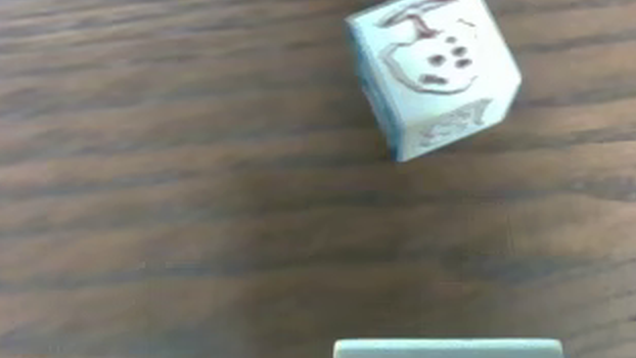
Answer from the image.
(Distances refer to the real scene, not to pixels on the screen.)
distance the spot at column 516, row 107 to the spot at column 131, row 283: 11.1 cm
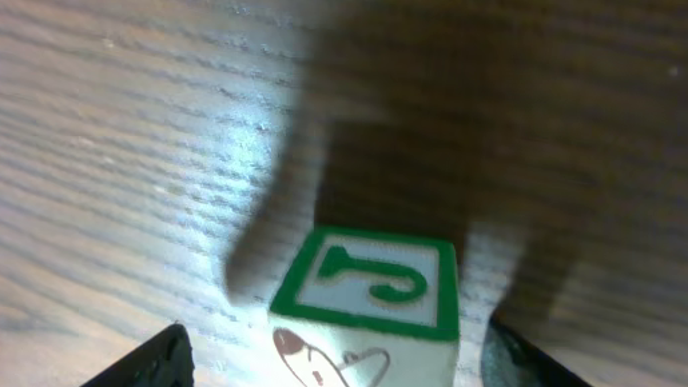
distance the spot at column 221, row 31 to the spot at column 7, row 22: 4.6 cm
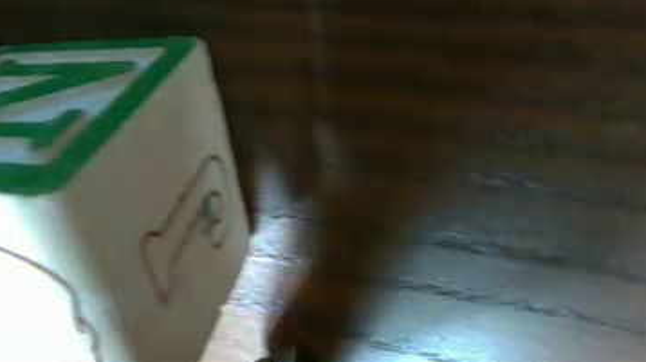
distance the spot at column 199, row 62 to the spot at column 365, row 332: 4.6 cm
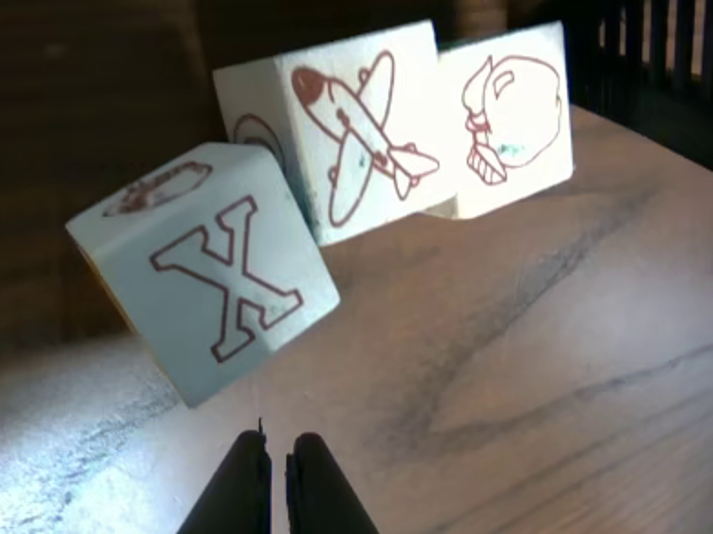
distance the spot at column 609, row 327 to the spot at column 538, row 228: 4.9 cm
